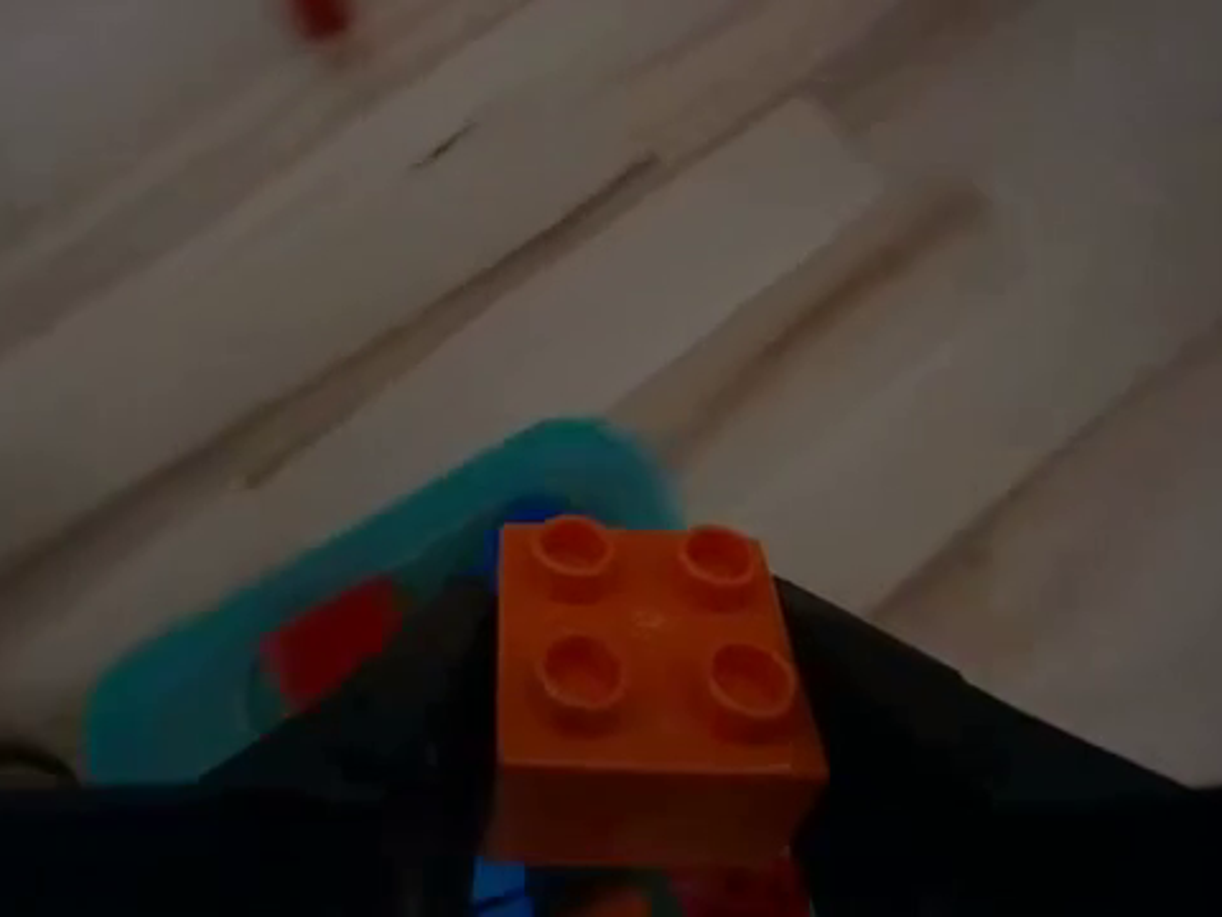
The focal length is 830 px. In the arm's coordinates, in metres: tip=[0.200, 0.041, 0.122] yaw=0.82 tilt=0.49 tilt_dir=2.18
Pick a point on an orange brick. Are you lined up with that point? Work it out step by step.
Orange brick: pixel (653, 673)
Spot straight below the gripper: (626, 609)
Gap right in the picture: about -0.002 m
Gap up in the picture: about -0.005 m
Picture right, in the arm's axes = (cos(yaw), sin(yaw)) = (cos(0.82), sin(0.82)) = (0.682, 0.731)
Picture up, in the arm's axes = (-sin(yaw), cos(yaw)) = (-0.731, 0.682)
Move = gap right * picture right + gap up * picture up = -0.002 * (0.682, 0.731) + (-0.005) * (-0.731, 0.682) = (0.002, -0.005) m
New position = tip + move = (0.200, 0.041) + (0.002, -0.005) = (0.202, 0.036) m
Distance to move = sqrt(0.002^2 + (-0.005)^2) = 0.005 m
Lined up (within 0.02 m)? 0.005 < 0.02, so yes
